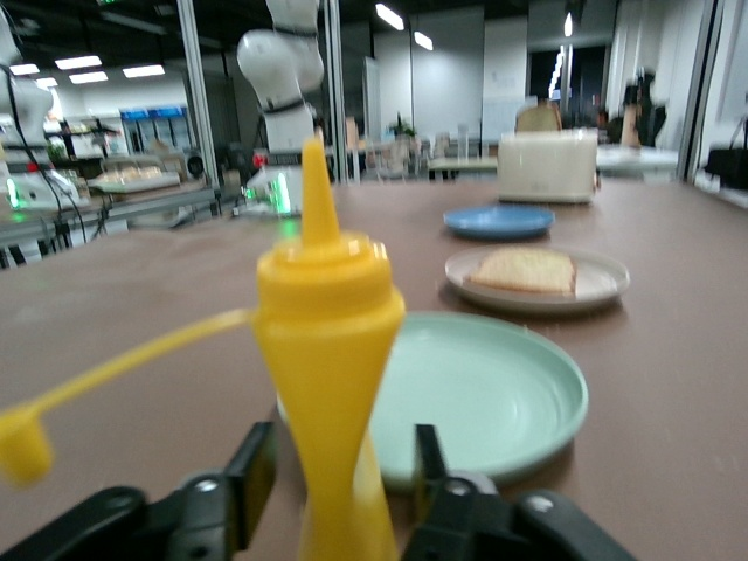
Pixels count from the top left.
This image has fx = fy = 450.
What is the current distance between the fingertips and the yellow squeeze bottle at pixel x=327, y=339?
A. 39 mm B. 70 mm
B. 70 mm
